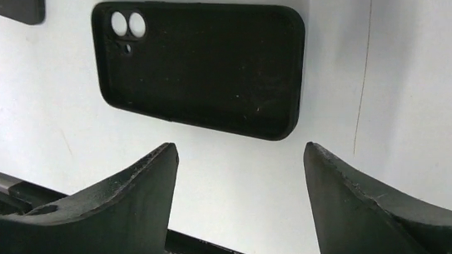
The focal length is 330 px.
Input: Let me know the depth of the black phone case at (217, 67). [centimetres] No need to be exact. Don't use digits.
Output: Twenty centimetres.
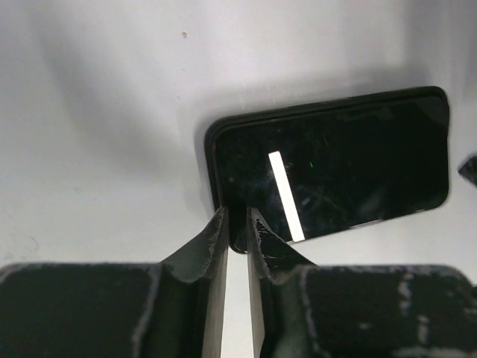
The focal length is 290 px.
Input: Let me know the depth of the phone. [centimetres] No need to be exact. Don't use digits.
Output: Seventeen centimetres.
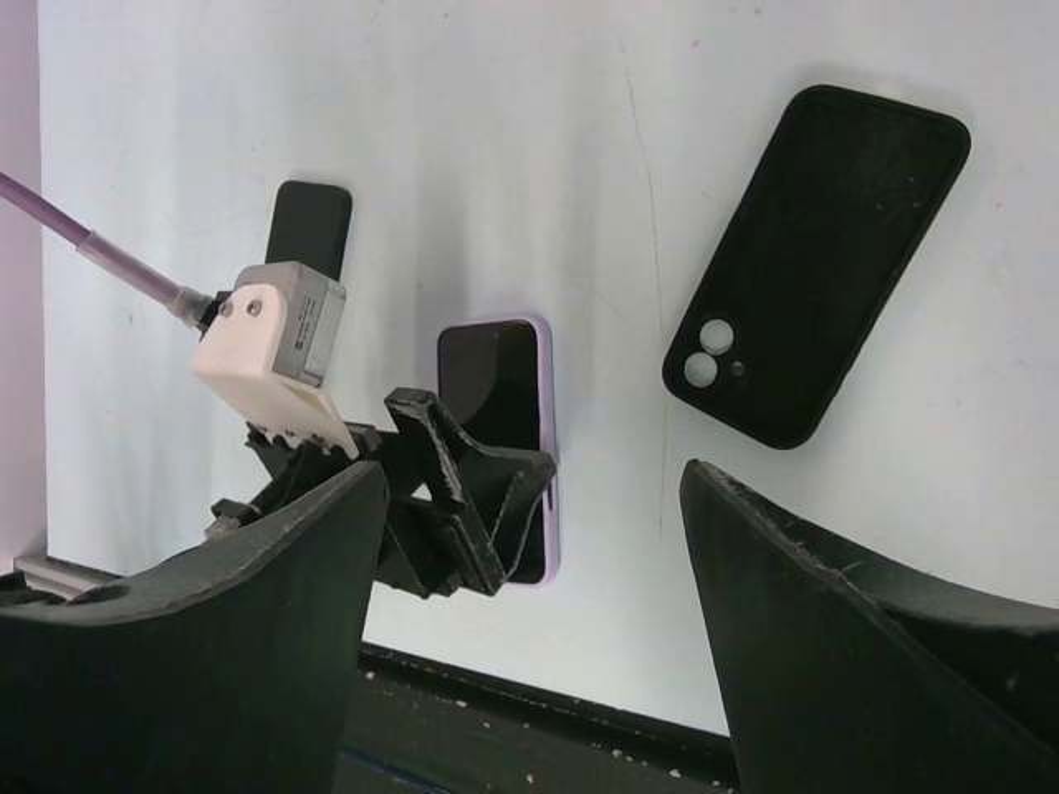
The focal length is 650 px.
Input: Let me know the depth of the phone at (857, 169). [centimetres] No need to be exact. Don't use digits.
Output: Twenty-seven centimetres.
